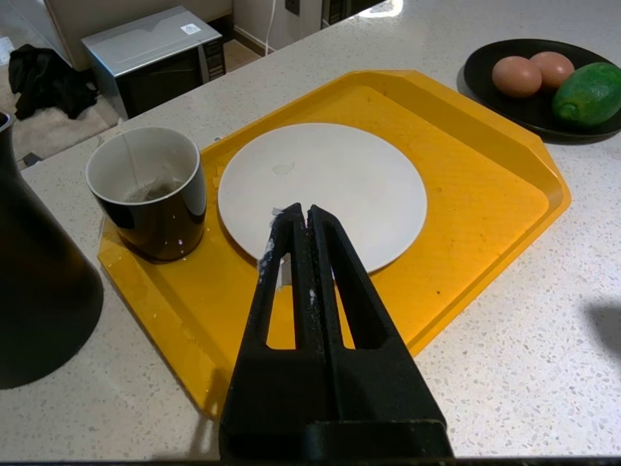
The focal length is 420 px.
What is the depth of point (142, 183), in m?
0.38
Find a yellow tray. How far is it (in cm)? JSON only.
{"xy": [494, 183], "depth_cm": 44.3}
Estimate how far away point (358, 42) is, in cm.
61.4
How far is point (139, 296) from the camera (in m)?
0.34
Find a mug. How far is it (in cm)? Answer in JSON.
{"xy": [143, 172], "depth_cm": 37.3}
